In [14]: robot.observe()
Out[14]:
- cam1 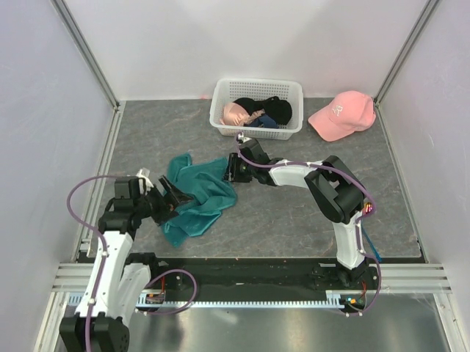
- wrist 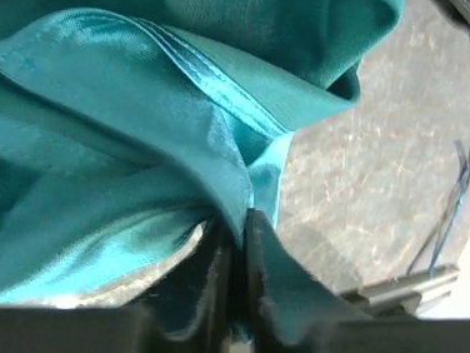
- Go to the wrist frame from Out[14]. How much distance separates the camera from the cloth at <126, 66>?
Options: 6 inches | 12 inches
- 6 inches
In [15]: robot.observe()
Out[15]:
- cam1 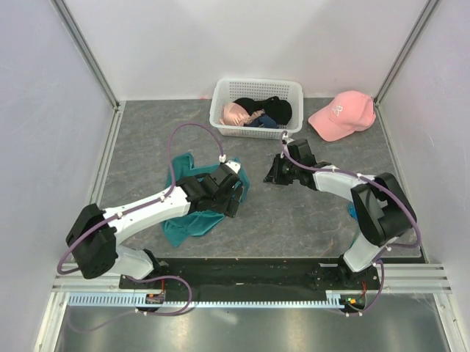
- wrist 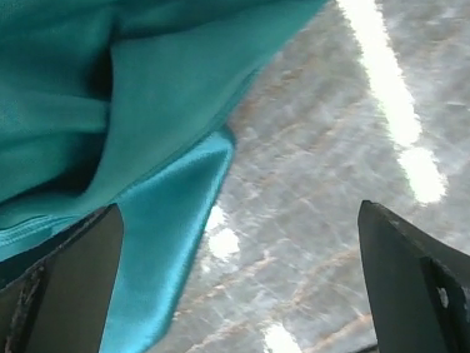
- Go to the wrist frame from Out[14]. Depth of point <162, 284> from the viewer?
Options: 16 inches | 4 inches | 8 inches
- 4 inches
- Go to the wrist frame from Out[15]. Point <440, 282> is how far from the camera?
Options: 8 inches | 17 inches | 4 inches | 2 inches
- 4 inches
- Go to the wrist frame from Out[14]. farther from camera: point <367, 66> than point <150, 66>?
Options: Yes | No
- Yes
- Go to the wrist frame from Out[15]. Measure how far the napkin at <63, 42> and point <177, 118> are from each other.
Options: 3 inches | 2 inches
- 2 inches
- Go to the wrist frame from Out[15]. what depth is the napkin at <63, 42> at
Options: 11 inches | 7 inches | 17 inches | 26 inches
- 7 inches
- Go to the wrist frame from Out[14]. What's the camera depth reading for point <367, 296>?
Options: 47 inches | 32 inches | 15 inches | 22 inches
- 22 inches
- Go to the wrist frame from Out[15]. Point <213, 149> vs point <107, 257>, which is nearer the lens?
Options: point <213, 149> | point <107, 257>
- point <107, 257>
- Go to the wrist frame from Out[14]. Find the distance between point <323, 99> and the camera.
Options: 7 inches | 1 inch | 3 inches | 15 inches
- 7 inches
